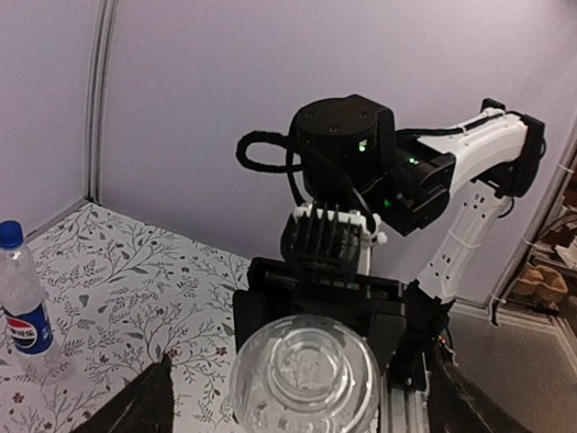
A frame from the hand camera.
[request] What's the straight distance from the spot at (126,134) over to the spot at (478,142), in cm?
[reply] 73cm.
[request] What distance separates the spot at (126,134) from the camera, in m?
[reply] 0.79m.
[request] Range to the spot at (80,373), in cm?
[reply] 44cm.
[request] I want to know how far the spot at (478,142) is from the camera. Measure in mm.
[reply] 357mm.
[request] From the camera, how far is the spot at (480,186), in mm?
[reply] 487mm.
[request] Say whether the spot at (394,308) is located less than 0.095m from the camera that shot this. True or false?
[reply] False.
